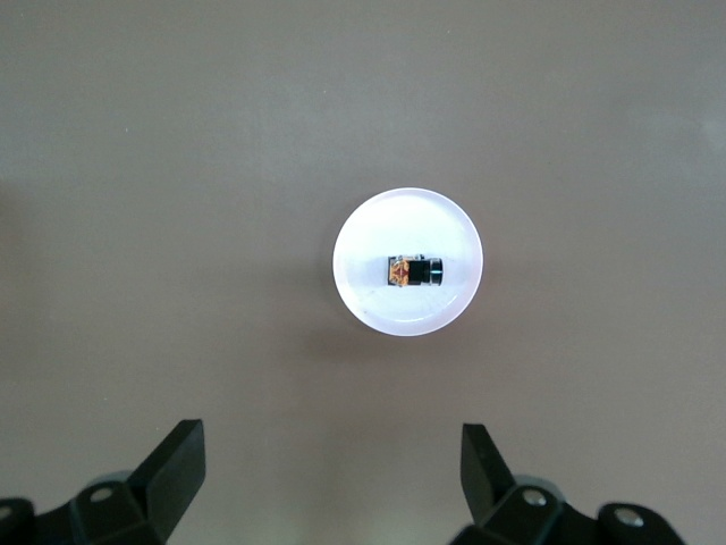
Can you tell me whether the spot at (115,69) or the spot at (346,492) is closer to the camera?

the spot at (115,69)

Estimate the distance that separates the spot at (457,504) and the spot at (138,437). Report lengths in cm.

45.7 cm

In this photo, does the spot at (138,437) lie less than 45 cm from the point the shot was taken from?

nope

